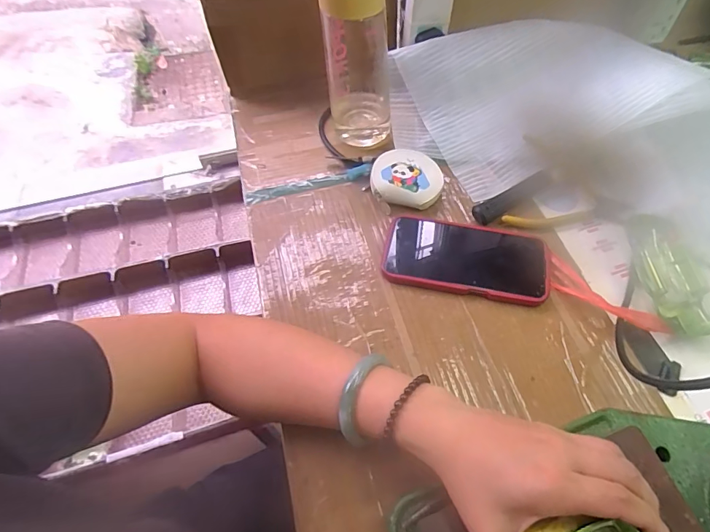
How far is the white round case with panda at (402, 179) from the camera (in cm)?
49.2
